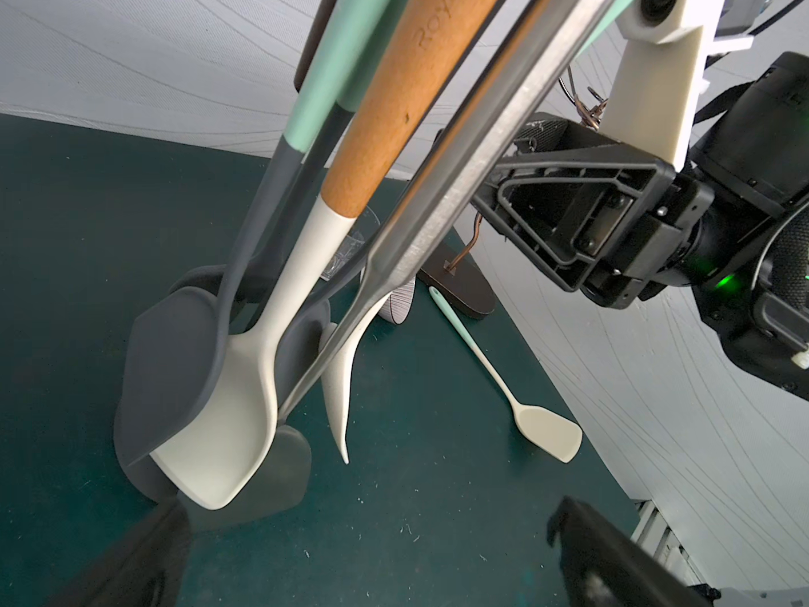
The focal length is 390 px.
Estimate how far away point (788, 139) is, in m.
0.190
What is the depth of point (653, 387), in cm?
62.7
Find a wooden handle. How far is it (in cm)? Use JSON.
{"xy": [450, 4], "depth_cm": 9.9}
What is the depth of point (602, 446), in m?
0.692
